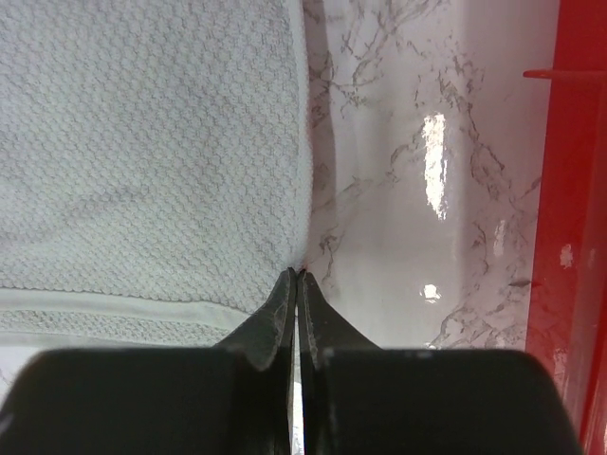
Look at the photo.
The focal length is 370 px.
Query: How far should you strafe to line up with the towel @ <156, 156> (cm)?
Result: left 5.7 cm
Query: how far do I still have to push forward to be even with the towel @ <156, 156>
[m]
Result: 0.040 m
